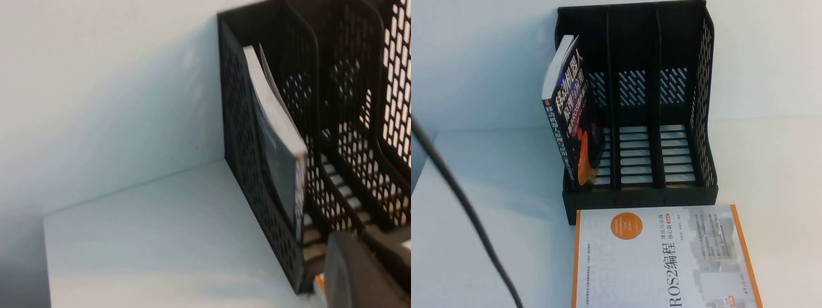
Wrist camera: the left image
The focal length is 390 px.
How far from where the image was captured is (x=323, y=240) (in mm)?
550

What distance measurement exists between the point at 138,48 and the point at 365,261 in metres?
0.46

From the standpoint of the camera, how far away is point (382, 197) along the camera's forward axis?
0.57 m

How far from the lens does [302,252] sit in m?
0.46

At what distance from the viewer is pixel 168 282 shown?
556mm

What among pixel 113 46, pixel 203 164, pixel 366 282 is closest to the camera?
pixel 366 282

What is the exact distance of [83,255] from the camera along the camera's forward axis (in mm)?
599

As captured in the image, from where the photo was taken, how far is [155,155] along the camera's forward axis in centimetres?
65.7

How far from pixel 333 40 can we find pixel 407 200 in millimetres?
261

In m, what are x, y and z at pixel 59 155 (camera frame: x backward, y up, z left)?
(-0.589, 0.005, 0.216)

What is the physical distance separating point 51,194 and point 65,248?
95 millimetres

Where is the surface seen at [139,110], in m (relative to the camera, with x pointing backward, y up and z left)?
(-0.576, 0.072, 0.095)

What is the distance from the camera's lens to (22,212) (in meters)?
0.65

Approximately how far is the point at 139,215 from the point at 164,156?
0.11 meters

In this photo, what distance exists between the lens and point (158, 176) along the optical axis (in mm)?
695

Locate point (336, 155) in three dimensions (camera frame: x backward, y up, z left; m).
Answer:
(-0.648, 0.005, -0.222)

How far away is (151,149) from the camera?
0.64 metres

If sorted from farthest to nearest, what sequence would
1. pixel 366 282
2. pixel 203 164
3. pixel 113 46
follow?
pixel 203 164, pixel 113 46, pixel 366 282

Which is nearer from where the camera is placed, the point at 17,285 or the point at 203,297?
the point at 203,297

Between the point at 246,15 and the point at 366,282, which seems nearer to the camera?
the point at 366,282

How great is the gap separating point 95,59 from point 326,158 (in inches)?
16.02

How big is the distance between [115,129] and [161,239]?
184 millimetres
